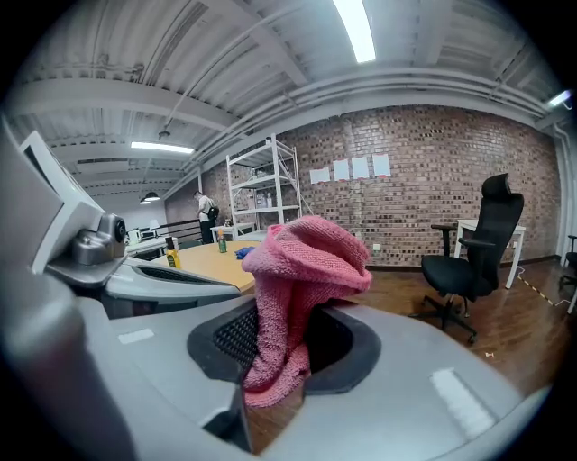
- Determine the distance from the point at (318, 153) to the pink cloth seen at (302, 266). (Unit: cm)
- About 224.7 centimeters.
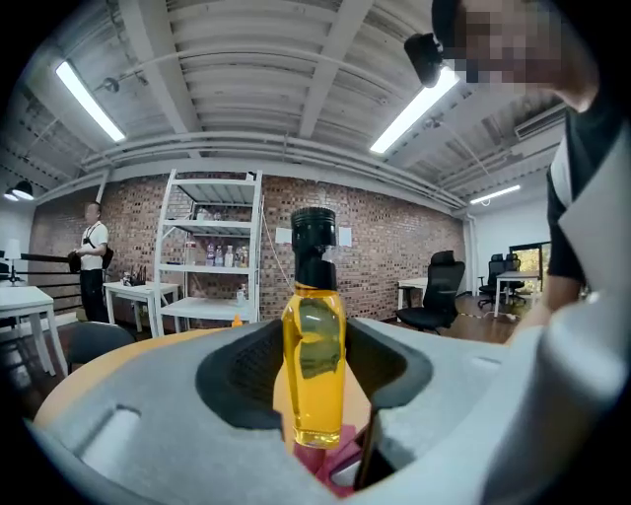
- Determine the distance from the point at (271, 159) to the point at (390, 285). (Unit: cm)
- About 292.3 centimeters.
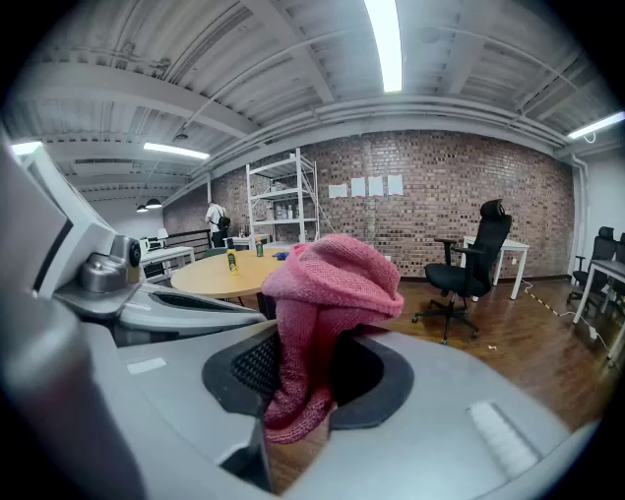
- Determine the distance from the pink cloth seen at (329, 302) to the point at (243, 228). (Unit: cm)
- About 355.9 centimeters.
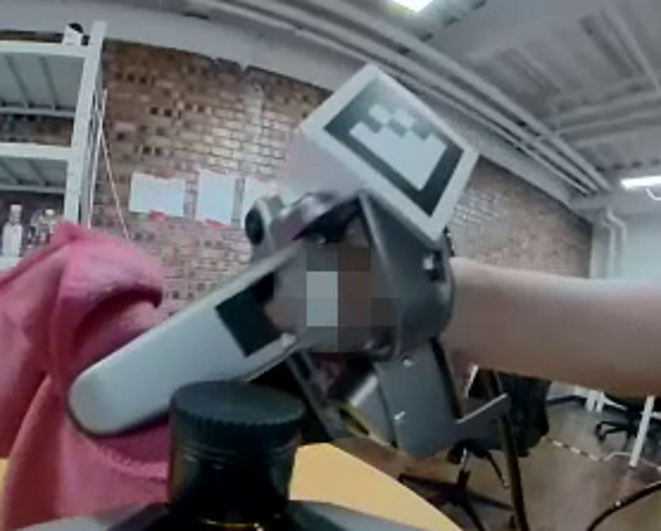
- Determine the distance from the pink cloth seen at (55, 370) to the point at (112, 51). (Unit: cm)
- About 232.8 centimeters.
